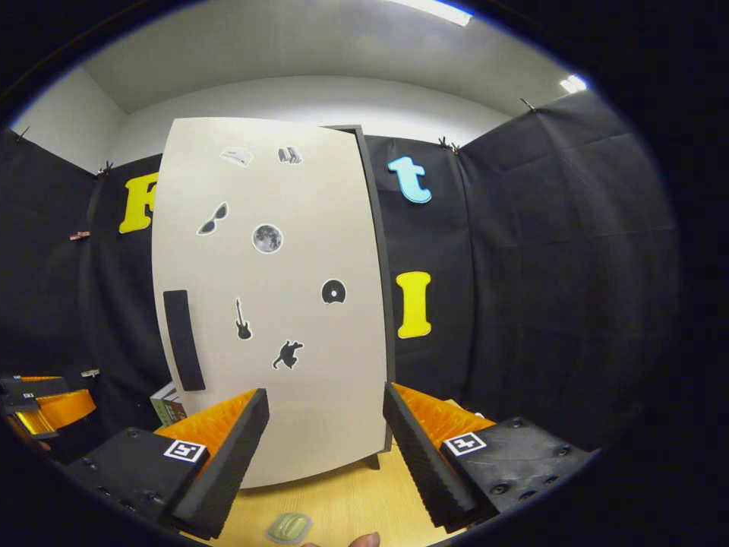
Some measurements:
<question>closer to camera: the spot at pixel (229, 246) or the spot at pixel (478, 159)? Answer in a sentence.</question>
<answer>Between the spot at pixel (478, 159) and the spot at pixel (229, 246), the nearer to the camera turns out to be the spot at pixel (229, 246).</answer>
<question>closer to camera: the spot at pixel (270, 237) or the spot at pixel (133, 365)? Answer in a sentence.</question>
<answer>Between the spot at pixel (133, 365) and the spot at pixel (270, 237), the nearer to the camera turns out to be the spot at pixel (270, 237).</answer>
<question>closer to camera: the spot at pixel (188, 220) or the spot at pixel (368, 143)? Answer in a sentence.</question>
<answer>Between the spot at pixel (368, 143) and the spot at pixel (188, 220), the nearer to the camera turns out to be the spot at pixel (188, 220).</answer>
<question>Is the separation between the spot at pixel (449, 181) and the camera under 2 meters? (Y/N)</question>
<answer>Y</answer>
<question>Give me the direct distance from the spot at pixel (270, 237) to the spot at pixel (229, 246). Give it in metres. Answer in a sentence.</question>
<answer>From the spot at pixel (270, 237) to the spot at pixel (229, 246) it is 0.055 meters.</answer>
